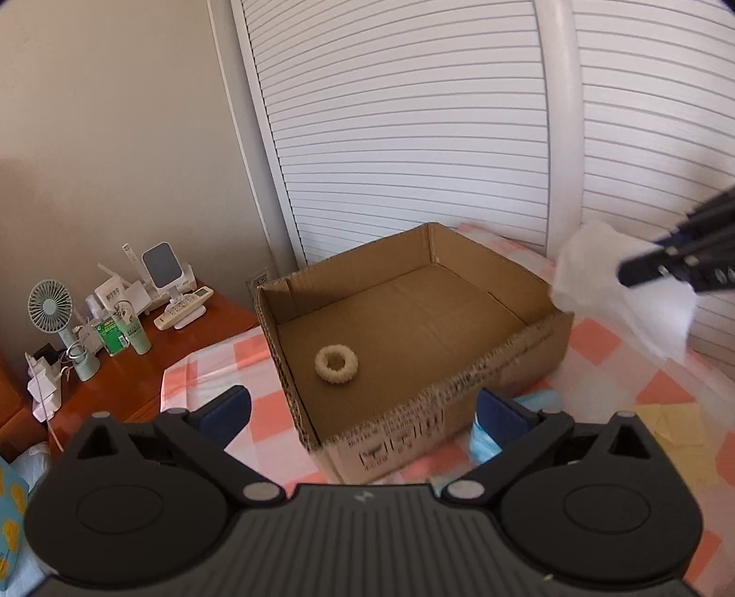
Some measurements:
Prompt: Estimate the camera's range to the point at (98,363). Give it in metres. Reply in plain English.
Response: 0.540 m from the camera.

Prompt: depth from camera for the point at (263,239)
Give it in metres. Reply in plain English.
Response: 1.007 m.

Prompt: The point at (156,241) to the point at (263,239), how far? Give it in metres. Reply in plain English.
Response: roughly 0.334 m

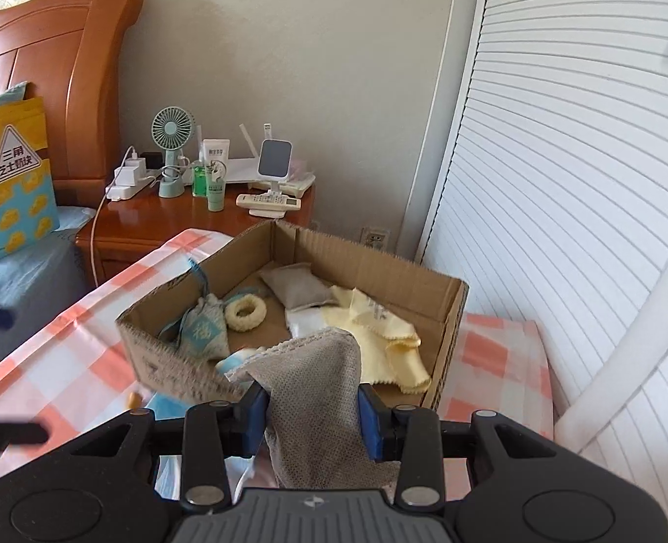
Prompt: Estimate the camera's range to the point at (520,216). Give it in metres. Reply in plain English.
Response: 0.550 m from the camera.

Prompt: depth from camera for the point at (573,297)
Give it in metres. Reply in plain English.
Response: 0.397 m.

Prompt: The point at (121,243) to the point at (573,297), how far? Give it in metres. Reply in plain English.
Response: roughly 0.745 m

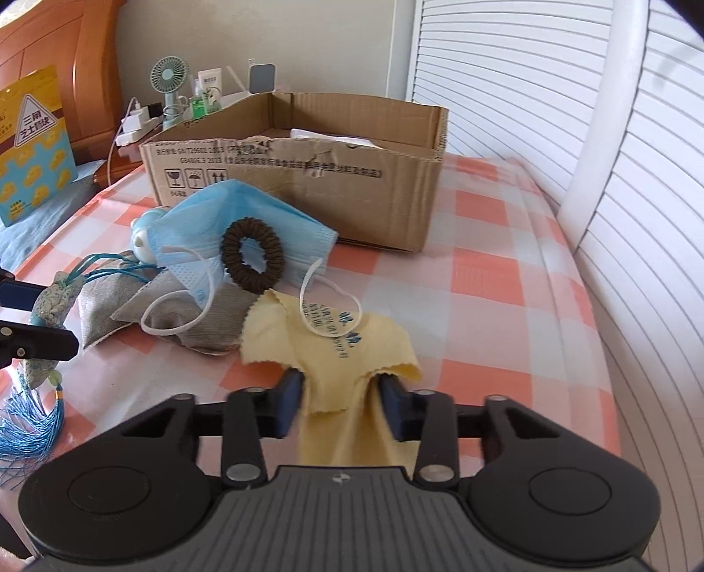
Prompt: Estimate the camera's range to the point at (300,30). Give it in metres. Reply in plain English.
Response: 0.703 m from the camera.

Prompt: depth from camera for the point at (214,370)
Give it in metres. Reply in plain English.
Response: 0.170 m.

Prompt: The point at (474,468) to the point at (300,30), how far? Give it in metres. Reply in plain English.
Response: roughly 1.051 m

